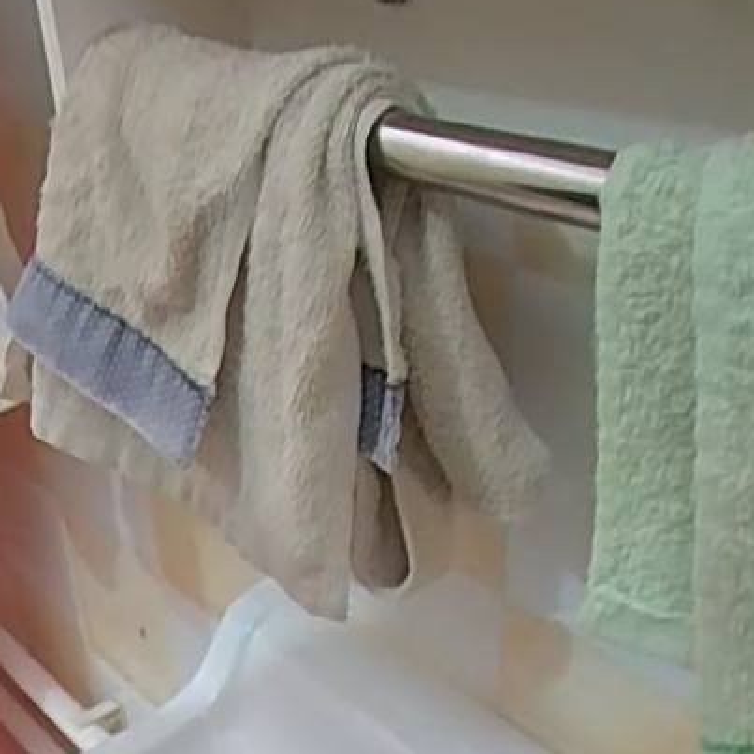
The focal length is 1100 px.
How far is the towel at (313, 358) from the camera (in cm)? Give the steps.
Edge pixels: (321, 46), (321, 618)
Actual size ≈ 19.8 cm
Size in pixels = 618 − 46 = 572 px
Depth = focal length × actual size ÷ size in pixels = 1100 × 19.8 ÷ 572 = 38.1 cm
